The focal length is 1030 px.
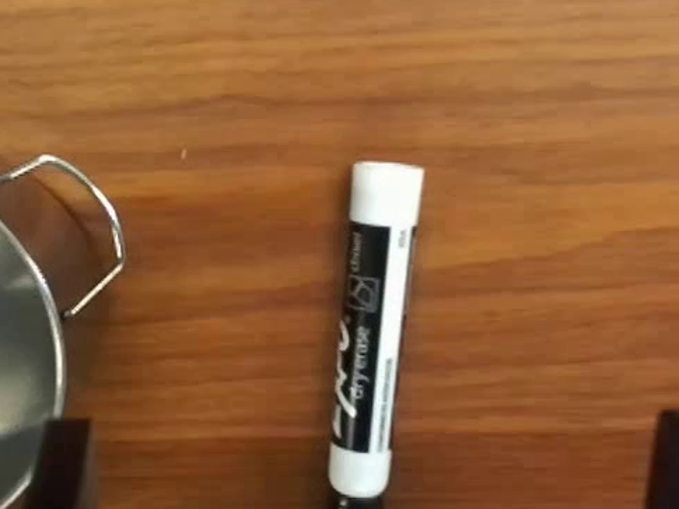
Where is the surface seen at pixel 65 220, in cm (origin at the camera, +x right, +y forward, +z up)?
(-8.1, 29.7, 1.0)

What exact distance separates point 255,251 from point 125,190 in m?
0.042

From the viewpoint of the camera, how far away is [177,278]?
30.1 cm

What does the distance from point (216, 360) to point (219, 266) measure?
0.029 meters

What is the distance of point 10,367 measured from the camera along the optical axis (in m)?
0.302

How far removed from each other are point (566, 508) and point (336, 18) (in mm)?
158

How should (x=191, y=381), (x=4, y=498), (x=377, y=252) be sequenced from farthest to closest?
(x=191, y=381), (x=377, y=252), (x=4, y=498)

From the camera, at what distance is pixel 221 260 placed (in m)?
0.300

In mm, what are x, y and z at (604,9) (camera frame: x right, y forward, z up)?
(69, 291, 65)

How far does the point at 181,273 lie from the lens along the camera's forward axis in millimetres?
301

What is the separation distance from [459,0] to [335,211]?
66 millimetres

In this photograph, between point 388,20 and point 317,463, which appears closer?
point 388,20

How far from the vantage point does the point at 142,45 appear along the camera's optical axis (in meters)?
0.290

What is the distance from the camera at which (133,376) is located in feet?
1.002

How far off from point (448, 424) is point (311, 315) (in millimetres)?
52

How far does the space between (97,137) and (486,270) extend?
0.118 metres

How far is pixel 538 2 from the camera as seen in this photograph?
290 mm

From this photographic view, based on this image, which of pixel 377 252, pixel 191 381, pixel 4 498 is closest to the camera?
pixel 4 498

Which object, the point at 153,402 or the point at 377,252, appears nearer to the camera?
the point at 377,252

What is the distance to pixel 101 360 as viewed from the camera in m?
0.305

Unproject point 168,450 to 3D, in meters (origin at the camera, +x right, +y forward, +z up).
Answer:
(-0.053, 0.309, -0.061)

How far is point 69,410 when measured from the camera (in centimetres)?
30.7
